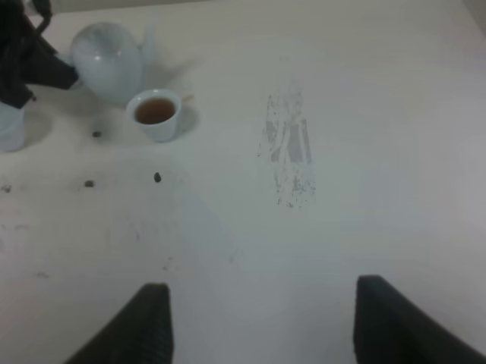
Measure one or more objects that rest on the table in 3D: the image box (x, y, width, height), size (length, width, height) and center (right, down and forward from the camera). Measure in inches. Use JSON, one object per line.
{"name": "white cup", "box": [126, 89, 56, 53], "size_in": [2.2, 1.9, 1.6], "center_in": [-3.6, -2.6, 19.3]}

